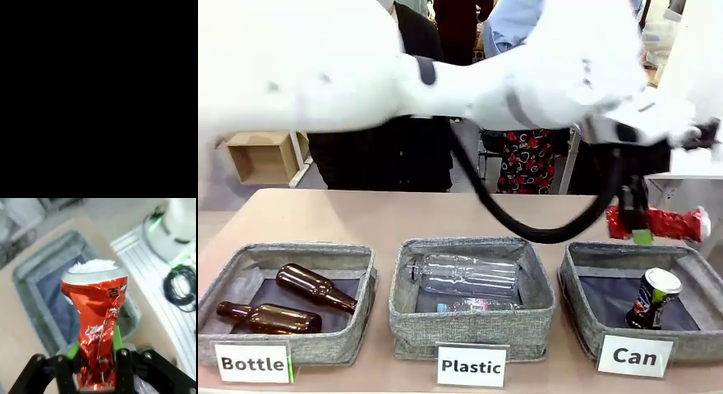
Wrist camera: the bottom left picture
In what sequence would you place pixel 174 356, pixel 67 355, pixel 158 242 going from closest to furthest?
pixel 67 355
pixel 174 356
pixel 158 242

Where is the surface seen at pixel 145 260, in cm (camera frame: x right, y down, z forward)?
(18.2, -13.5, 53.2)

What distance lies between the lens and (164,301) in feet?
1.690

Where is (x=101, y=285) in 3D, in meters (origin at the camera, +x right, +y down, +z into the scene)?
(0.002, -0.007, 0.099)

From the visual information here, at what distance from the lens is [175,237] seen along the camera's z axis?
1.205 feet

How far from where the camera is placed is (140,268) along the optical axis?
531 mm

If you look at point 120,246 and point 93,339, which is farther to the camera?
point 120,246

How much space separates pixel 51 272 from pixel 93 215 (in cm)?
118.3

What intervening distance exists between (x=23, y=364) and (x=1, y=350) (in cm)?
10.3

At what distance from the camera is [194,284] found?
487mm

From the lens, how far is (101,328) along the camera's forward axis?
4.56 inches

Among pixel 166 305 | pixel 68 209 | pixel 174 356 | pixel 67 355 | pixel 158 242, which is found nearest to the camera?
pixel 67 355

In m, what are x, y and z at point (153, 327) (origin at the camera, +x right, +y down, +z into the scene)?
(0.152, 0.085, 0.378)

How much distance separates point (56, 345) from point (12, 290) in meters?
0.234

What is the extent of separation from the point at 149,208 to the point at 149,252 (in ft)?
3.286

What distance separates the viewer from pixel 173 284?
1.619ft

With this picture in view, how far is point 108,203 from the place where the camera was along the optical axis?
1320mm

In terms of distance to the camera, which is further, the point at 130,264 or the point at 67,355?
the point at 130,264

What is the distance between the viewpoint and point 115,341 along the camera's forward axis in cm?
12.4

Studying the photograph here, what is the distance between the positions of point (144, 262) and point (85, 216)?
27.1 cm

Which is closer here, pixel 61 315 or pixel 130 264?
pixel 61 315

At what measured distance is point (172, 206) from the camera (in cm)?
28.9

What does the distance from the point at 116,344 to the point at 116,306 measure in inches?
1.29
